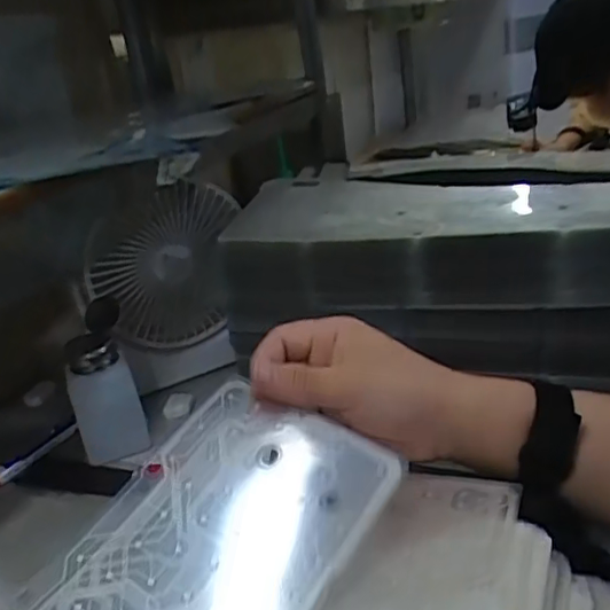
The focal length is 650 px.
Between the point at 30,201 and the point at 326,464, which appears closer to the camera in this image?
the point at 326,464

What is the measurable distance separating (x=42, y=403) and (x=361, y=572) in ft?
1.539

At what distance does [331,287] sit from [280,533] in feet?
0.789

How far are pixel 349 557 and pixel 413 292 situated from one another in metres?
0.236

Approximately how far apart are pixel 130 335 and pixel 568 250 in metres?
0.413

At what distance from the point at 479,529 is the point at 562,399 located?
98mm

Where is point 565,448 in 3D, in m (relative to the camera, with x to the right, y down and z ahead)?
(0.147, 0.081, 0.366)

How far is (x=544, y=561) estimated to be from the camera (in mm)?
321

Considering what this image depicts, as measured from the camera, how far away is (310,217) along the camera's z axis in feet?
1.878

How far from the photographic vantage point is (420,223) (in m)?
0.505

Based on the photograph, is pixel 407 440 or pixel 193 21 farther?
pixel 193 21

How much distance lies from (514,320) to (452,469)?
15.0 cm

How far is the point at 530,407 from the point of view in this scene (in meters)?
0.380

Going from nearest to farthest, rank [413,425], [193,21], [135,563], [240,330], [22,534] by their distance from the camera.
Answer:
[135,563], [413,425], [22,534], [240,330], [193,21]

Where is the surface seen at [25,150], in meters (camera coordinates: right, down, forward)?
(-0.345, -0.191, 0.805)

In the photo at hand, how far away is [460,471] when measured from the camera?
0.382 meters

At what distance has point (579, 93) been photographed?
121.9 cm

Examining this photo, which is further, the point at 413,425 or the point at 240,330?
the point at 240,330

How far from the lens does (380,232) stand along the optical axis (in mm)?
501

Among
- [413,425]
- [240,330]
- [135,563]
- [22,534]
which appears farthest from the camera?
[240,330]

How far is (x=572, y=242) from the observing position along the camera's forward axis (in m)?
0.449

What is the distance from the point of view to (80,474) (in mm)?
550

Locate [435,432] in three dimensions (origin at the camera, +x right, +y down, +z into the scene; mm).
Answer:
(75, 73, 374)
